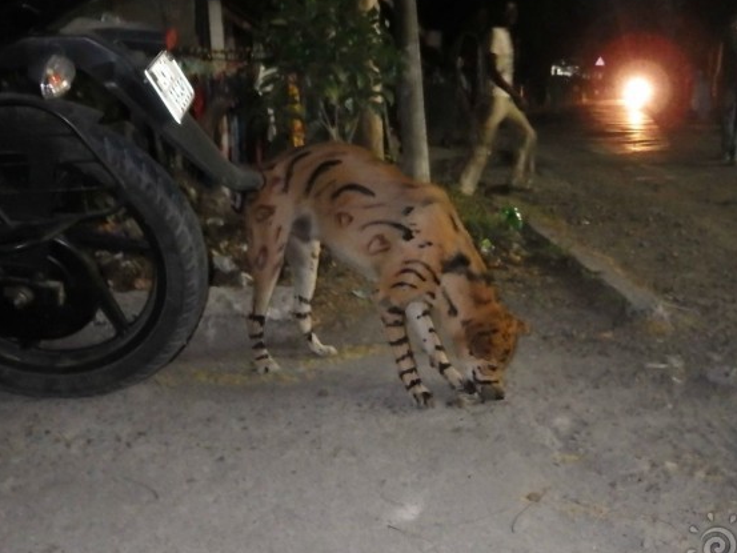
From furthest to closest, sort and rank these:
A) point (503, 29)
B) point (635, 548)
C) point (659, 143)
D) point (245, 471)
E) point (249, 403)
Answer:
point (659, 143), point (503, 29), point (249, 403), point (245, 471), point (635, 548)

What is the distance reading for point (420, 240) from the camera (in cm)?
434

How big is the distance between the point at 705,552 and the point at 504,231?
4529mm

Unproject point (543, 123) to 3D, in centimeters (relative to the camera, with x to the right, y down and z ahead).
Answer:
(457, -401, 2564)

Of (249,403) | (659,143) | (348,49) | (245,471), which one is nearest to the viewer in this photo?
(245,471)

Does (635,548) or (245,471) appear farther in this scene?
(245,471)

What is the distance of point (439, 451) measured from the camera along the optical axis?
383 centimetres

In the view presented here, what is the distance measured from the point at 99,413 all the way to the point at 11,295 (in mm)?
751

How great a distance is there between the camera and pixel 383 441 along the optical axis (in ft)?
12.9

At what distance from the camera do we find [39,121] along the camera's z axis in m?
3.77

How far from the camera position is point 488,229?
24.1 feet

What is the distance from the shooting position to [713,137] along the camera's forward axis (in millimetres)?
17665

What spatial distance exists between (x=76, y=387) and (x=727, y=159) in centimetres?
1087

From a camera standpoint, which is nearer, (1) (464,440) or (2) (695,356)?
(1) (464,440)

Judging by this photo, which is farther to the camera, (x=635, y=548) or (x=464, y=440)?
(x=464, y=440)

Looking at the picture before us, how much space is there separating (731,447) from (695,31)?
34.5 m

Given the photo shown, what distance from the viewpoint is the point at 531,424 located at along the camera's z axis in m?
4.08

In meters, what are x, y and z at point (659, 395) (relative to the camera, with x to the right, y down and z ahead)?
(1.30, 0.53, 4.34)

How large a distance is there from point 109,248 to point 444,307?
147cm

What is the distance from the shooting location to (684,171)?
40.3 feet

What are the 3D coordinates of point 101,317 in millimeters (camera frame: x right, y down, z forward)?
(-1369, 213, 5113)

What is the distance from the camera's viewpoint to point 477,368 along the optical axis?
4314 millimetres

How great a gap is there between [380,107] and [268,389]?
10.4 ft
